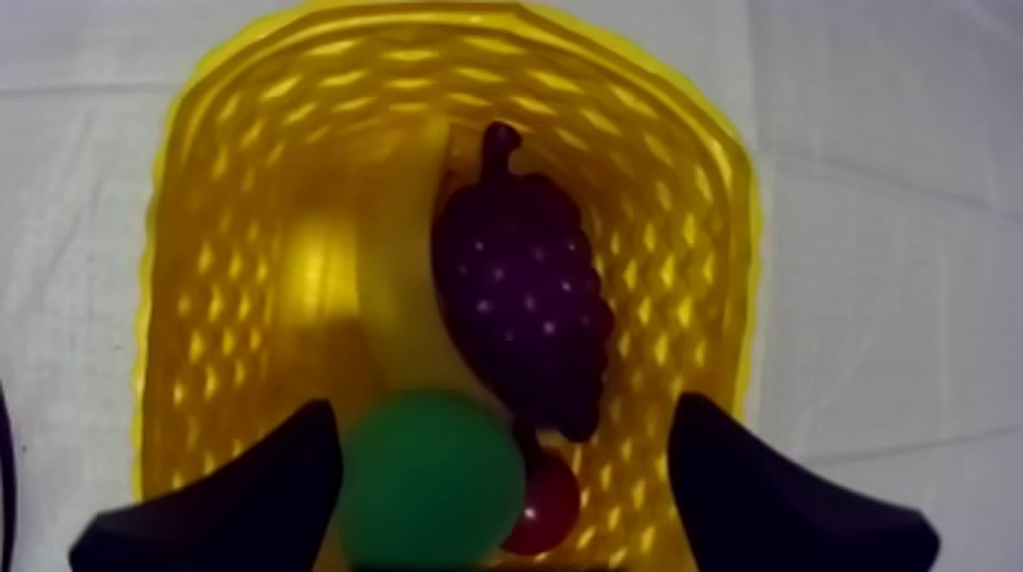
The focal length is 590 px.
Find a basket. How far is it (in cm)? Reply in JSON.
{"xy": [717, 166], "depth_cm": 19.1}
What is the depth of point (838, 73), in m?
0.31
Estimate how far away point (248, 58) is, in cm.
14.4
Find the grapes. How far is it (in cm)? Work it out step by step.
Position in the image: (525, 297)
Edges: (481, 167), (565, 437)
Size in the image = √((565 - 481)² + (437 - 167)²) = 283 px
Real size ≈ 11.4 cm
Depth = focal length × real size / size in the image = 590 × 11.4 / 283 = 23.8 cm
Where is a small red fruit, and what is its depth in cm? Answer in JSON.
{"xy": [548, 501], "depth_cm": 22.6}
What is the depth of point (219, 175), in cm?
16.3
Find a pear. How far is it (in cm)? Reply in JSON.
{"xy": [431, 476], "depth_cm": 18.3}
